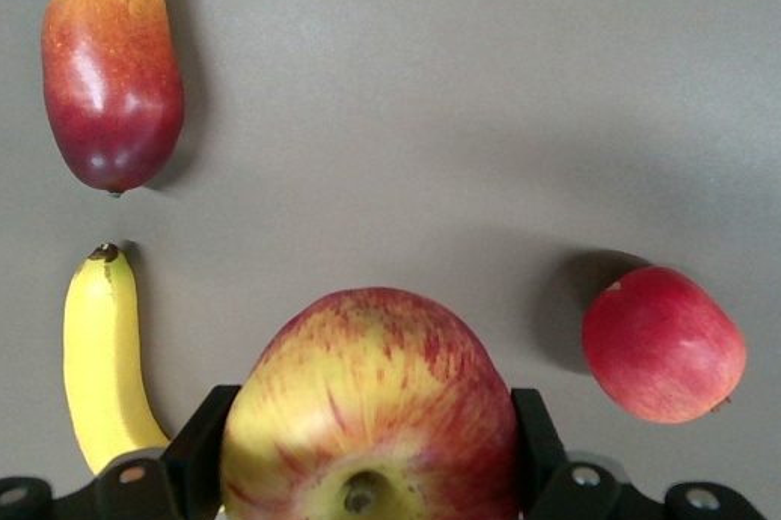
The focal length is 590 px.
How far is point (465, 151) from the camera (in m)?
0.33
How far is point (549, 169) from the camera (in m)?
0.33
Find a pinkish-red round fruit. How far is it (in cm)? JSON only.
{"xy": [664, 348], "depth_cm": 27.6}
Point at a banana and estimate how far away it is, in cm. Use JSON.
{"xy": [113, 421], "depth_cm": 34.5}
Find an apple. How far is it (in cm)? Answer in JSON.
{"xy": [368, 449], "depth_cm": 11.4}
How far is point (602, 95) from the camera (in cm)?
32.0
